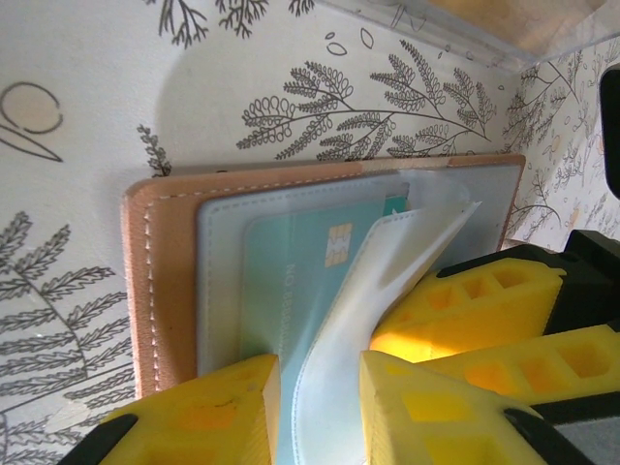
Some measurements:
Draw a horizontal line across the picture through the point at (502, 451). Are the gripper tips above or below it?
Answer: Above.
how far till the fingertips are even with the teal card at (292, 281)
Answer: Approx. 1.0 cm.
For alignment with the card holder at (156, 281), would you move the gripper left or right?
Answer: Left.
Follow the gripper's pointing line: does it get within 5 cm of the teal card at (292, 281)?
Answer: Yes.
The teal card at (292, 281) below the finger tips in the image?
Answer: No.
